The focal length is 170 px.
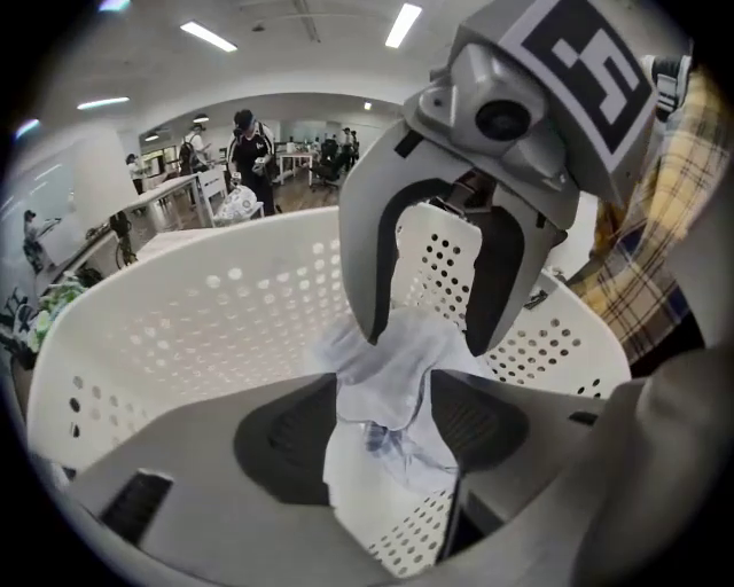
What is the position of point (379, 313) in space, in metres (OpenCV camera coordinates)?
(0.000, 0.016, 0.105)

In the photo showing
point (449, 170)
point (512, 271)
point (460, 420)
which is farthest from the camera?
point (512, 271)

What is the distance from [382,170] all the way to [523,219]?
0.084 meters

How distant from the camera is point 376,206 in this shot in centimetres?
8.4

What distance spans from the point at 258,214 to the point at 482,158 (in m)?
1.951

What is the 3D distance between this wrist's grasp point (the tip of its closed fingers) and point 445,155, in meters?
0.127

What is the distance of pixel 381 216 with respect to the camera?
8.6 cm

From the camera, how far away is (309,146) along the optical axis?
3374 millimetres

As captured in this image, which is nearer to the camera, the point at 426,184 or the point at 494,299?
the point at 426,184

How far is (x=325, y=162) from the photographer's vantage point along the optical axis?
3232 millimetres

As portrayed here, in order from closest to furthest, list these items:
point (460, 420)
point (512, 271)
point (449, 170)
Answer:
point (460, 420), point (449, 170), point (512, 271)

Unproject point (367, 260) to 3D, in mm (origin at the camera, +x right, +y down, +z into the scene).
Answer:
(-7, -15, 95)

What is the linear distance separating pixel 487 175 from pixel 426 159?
0.035m

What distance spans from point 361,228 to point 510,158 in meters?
0.086

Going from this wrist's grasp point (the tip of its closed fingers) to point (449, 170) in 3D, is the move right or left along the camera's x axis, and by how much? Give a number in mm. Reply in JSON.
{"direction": "right", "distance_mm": 26}

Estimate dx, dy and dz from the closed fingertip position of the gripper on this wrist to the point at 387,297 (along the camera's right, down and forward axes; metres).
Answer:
(-0.004, -0.047, -0.006)

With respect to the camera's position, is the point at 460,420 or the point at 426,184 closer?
the point at 460,420

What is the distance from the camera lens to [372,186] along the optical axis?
0.080 metres

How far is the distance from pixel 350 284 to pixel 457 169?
8.5cm

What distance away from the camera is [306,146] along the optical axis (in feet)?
11.052

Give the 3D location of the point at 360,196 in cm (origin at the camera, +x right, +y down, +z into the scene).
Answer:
(-1.0, -4.7, 8.3)

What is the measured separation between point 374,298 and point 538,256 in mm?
107

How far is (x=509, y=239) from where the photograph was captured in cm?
9.3

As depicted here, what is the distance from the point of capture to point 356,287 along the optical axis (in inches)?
3.97

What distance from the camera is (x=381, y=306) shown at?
0.104 metres
